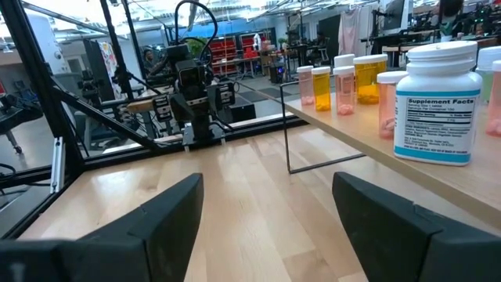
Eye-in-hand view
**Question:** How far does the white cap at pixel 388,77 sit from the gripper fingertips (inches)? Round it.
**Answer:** 7 in

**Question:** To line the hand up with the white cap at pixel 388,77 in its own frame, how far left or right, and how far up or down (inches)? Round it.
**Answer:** 5 in to the right, 1 in up

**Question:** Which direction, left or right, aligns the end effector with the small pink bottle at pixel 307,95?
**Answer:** right

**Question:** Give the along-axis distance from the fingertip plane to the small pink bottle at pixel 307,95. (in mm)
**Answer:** 330 mm

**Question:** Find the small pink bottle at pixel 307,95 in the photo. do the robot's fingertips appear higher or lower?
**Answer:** lower

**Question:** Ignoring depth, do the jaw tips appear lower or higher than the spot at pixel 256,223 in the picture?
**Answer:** higher

